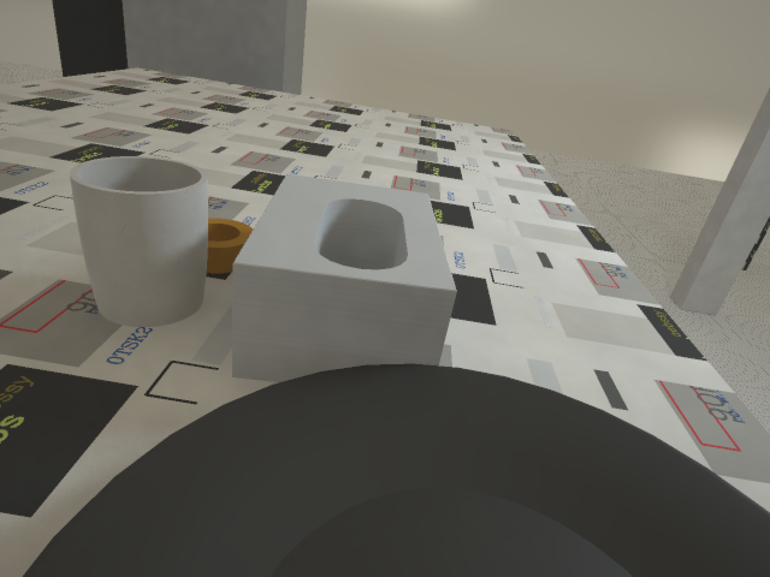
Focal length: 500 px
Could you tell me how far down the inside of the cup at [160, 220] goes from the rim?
72 mm.
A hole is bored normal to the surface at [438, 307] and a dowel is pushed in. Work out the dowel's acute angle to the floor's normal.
90 deg.
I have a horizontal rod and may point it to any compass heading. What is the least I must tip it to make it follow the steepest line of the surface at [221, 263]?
90 deg.
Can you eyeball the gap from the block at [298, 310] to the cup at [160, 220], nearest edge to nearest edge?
30 mm.
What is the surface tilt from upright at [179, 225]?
1 deg.
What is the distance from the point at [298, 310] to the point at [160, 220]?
84 mm.
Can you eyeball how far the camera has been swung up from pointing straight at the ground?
62 deg.
